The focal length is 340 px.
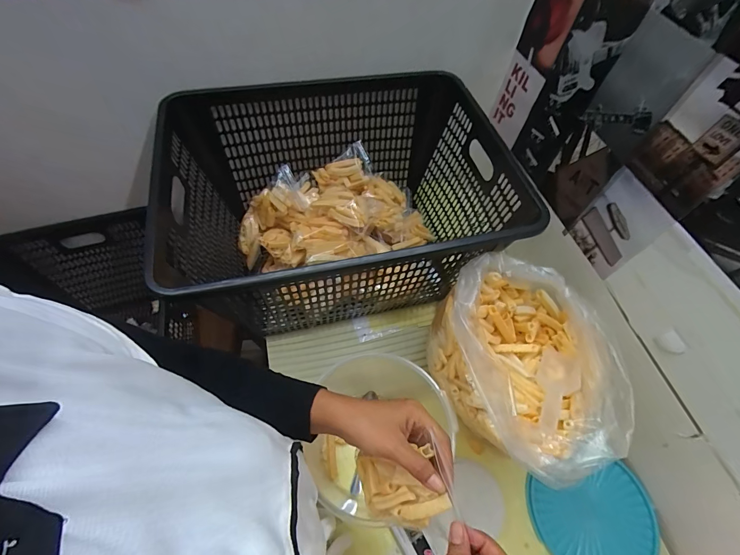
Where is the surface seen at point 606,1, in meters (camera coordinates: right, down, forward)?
(0.351, -0.410, 0.502)

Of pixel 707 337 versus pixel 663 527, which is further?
pixel 663 527

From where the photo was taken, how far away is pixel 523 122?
735 mm

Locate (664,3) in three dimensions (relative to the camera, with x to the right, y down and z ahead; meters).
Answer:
(0.371, -0.345, 0.426)

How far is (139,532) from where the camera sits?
0.181m

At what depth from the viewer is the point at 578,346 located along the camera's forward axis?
20.08 inches

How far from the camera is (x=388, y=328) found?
0.735m

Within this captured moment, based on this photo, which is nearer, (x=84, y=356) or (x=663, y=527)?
(x=84, y=356)

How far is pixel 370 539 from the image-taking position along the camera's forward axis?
0.549 meters

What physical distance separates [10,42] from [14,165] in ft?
0.824

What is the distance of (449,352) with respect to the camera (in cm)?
50.7

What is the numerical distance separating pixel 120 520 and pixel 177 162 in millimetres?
543

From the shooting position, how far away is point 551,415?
1.367 feet

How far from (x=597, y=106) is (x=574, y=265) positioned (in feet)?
1.047

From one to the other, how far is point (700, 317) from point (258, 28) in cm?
78.5

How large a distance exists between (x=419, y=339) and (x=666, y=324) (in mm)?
407

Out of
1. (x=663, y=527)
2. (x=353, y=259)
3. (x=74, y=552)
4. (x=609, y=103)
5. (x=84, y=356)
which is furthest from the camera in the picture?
(x=663, y=527)

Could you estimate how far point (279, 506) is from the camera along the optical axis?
0.872 ft

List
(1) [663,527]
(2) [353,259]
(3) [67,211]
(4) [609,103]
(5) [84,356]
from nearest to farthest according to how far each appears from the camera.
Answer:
1. (5) [84,356]
2. (2) [353,259]
3. (4) [609,103]
4. (1) [663,527]
5. (3) [67,211]

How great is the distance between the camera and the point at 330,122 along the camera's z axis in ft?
2.357

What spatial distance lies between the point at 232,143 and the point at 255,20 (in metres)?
0.222

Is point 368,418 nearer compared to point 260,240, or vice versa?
point 368,418

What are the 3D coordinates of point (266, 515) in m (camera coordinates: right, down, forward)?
(-0.077, 0.177, 0.252)
